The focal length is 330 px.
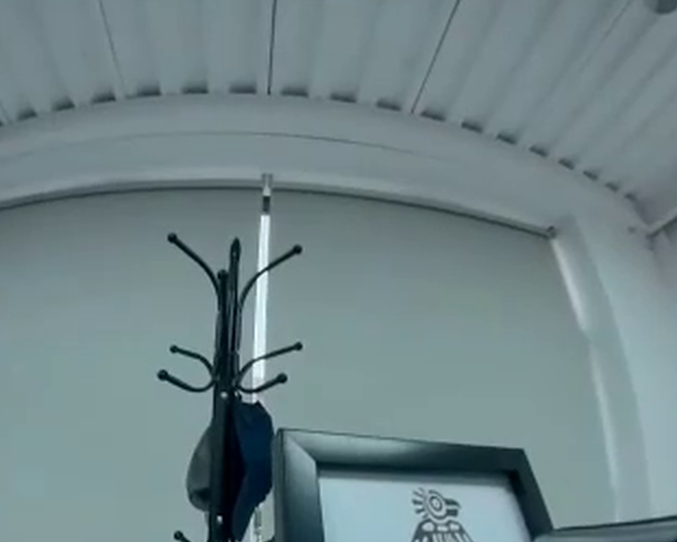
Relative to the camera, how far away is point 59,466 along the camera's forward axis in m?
0.758

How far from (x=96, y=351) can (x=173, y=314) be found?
339mm

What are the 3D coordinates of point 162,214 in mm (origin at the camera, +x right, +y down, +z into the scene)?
(-817, -312, 1490)

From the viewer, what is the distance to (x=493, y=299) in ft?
5.128

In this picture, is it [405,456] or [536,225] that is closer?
[405,456]

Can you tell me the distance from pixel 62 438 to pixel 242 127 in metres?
1.539

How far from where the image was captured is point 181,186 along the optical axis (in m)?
1.609

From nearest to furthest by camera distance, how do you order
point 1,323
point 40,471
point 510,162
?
1. point 40,471
2. point 1,323
3. point 510,162

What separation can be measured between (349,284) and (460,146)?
0.946 metres

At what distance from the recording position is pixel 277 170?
5.461 feet

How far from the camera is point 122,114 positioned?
1.458 metres

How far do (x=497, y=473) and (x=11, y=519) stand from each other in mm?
1508

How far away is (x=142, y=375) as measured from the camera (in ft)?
3.372

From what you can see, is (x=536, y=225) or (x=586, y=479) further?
(x=536, y=225)

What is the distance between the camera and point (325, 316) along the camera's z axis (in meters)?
1.317

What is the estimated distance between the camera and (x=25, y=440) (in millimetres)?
776

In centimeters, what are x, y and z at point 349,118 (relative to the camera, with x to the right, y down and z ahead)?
(6.1, -74.2, 165.2)

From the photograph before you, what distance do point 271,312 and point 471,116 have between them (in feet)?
4.843

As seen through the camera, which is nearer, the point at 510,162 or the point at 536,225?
the point at 510,162

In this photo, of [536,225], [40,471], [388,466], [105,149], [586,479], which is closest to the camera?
[388,466]

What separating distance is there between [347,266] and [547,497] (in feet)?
4.336

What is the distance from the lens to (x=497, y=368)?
52.79 inches

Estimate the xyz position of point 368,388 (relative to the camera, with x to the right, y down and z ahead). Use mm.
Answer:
(122, 430, 1170)
